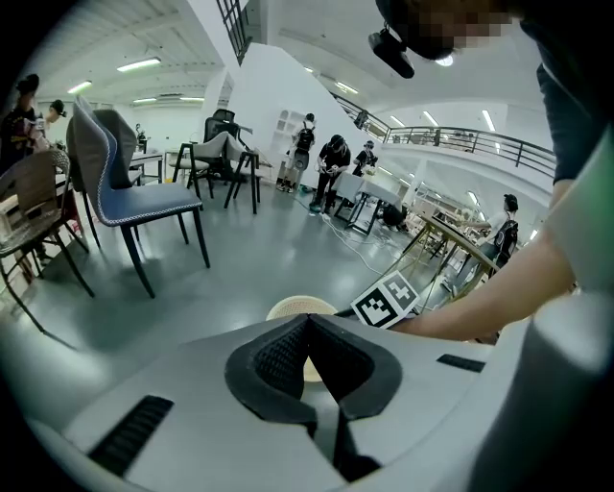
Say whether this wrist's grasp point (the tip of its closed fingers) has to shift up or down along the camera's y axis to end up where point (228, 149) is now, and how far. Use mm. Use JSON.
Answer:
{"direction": "up", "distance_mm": 1018}

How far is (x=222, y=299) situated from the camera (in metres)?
0.658

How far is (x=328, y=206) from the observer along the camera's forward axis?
2.917 metres

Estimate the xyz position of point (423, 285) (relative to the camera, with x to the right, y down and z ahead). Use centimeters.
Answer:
(149.6, 56.2, 152.8)

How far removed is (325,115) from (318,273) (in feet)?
14.233

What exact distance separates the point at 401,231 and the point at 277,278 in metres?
4.246

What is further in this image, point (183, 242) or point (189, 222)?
point (189, 222)

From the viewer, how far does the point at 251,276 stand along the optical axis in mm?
859

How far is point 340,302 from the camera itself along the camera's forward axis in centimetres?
91.5

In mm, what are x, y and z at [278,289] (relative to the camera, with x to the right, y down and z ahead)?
(-169, 287, 842)

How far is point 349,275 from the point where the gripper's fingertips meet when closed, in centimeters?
119.5

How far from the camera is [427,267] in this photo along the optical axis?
6.870 feet

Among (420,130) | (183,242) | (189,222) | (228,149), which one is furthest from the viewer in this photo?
(420,130)

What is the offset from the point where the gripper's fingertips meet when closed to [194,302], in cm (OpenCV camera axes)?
(-56.2, 24.3, 47.2)

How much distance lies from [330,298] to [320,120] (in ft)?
14.479

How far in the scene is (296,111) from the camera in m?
3.035

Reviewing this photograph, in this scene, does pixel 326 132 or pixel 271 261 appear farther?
pixel 326 132

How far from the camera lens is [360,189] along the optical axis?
5.547 ft

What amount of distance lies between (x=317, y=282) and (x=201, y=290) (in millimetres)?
725

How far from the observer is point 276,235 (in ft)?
4.514

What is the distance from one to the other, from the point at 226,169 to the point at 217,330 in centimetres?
258.7

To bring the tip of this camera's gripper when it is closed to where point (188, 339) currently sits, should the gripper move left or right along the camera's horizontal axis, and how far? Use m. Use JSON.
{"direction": "left", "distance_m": 0.499}

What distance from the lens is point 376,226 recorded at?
10.327 feet

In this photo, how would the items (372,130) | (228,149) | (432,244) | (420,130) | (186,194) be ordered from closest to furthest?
(186,194) < (228,149) < (432,244) < (420,130) < (372,130)

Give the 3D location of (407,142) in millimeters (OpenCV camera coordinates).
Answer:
(3983, -3943, 4412)

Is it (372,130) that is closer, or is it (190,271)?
(190,271)

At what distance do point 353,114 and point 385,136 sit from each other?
1.705 m
